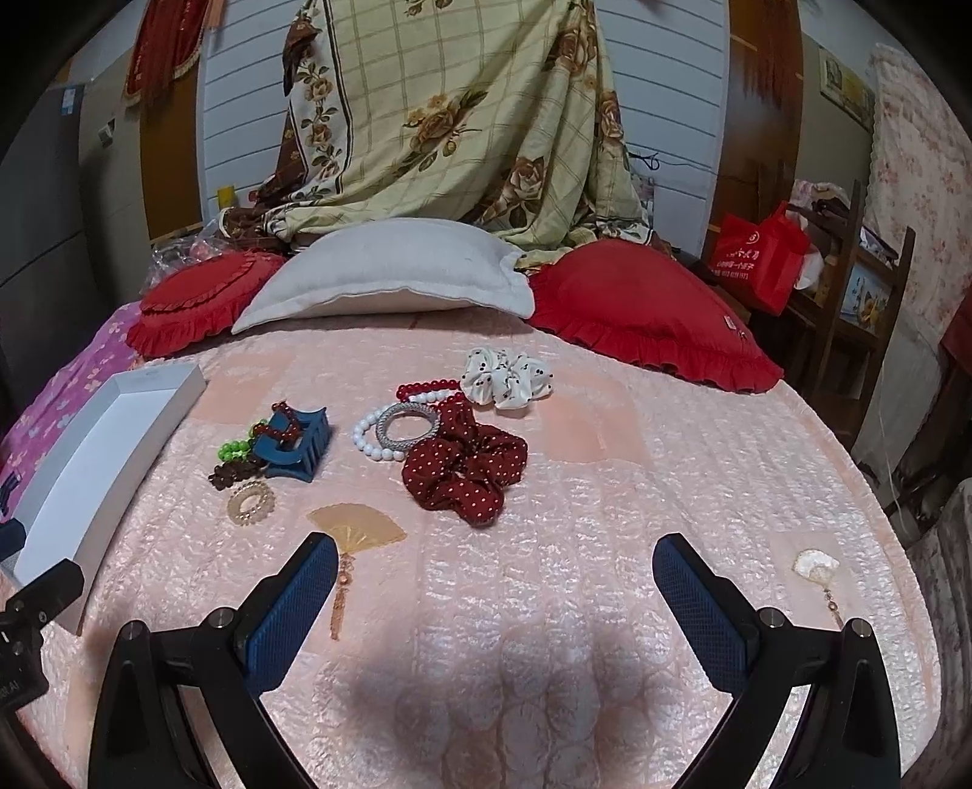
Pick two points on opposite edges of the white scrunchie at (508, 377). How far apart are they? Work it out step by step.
True size ≈ 8.9 cm
Edges: (462, 375), (552, 387)
Apparent size = √((552 - 462)² + (387 - 375)²) = 91 px
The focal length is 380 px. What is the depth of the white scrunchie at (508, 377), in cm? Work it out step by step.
Distance from the camera = focal length · true size / apparent size = 380 · 8.9 / 91 = 37.2 cm
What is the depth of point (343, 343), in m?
0.445
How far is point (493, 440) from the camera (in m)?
0.285
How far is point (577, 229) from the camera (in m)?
0.918
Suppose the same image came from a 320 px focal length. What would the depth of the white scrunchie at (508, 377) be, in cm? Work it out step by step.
Distance from the camera = focal length · true size / apparent size = 320 · 8.9 / 91 = 31.3 cm
